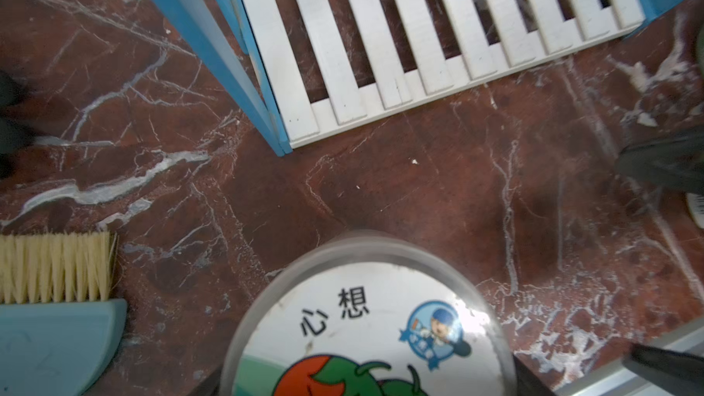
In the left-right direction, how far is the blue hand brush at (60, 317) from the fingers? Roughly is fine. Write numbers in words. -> Left: one hundred eighty-two millimetres
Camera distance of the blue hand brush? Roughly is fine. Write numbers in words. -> One hundred fifty-three millimetres
